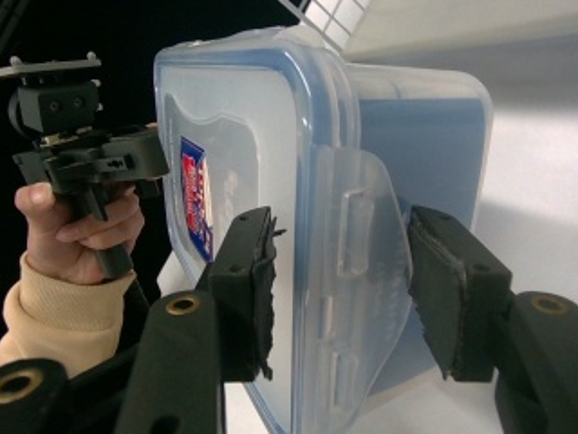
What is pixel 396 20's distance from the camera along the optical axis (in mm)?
283

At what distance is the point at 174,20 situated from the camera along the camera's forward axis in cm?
101.6

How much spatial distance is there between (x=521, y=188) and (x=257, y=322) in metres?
0.142

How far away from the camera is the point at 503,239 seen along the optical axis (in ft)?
0.530

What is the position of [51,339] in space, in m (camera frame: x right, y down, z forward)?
(-0.211, 0.108, 0.357)

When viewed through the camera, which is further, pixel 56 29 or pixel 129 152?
pixel 56 29

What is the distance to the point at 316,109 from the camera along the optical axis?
81 millimetres

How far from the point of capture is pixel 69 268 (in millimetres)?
347

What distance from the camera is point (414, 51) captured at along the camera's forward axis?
26.3 centimetres

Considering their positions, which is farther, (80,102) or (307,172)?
(80,102)

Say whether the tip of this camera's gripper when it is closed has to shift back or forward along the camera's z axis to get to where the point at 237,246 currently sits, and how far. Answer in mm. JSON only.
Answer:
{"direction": "back", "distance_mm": 32}

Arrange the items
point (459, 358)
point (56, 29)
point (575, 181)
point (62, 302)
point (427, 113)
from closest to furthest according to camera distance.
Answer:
1. point (459, 358)
2. point (427, 113)
3. point (575, 181)
4. point (62, 302)
5. point (56, 29)

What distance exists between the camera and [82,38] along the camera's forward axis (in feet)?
3.182

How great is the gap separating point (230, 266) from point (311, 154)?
0.029m

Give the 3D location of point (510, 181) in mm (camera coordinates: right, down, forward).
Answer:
(98, -16, 169)

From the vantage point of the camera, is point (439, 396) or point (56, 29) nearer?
point (439, 396)

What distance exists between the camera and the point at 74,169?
238 millimetres

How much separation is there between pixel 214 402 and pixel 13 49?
114.7 centimetres

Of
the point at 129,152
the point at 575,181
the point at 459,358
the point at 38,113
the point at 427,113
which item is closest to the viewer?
the point at 459,358

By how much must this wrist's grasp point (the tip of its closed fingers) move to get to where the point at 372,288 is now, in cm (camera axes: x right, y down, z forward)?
(0.6, 1.1, -1.9)

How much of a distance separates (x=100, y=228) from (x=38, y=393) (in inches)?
11.10

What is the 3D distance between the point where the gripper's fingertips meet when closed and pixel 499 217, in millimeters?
95

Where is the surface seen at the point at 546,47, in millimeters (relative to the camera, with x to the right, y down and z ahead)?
(124, -81, 181)

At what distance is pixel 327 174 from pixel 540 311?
0.046m

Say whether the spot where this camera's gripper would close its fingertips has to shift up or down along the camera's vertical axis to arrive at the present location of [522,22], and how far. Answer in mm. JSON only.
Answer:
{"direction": "up", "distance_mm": 105}

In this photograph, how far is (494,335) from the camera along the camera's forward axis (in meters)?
0.069

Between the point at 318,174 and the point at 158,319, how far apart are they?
0.041 m
